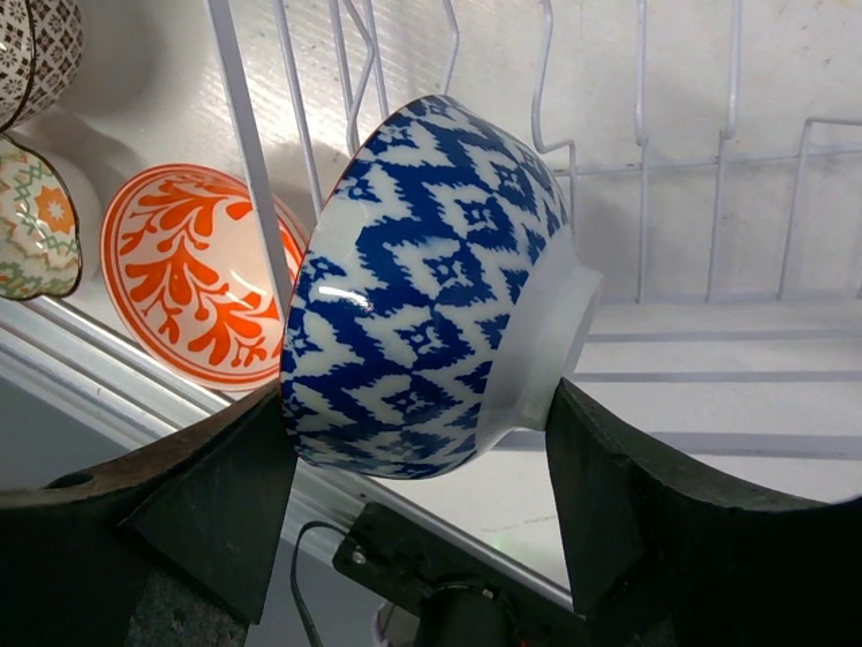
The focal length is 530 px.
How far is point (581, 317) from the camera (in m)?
0.129
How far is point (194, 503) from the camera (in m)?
0.085
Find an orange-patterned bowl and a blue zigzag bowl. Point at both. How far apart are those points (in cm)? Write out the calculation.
Orange-patterned bowl: pixel (183, 256), depth ≈ 29.1 cm
Blue zigzag bowl: pixel (445, 302), depth ≈ 11.3 cm
Difference in the image plane ≈ 14.7 cm
Depth difference = 29.1 − 11.3 = 17.8 cm
Straight-line distance = √(difference in the image plane² + depth difference²) = √(14.7² + 17.8²) = 23.1 cm
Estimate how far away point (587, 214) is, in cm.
25.8
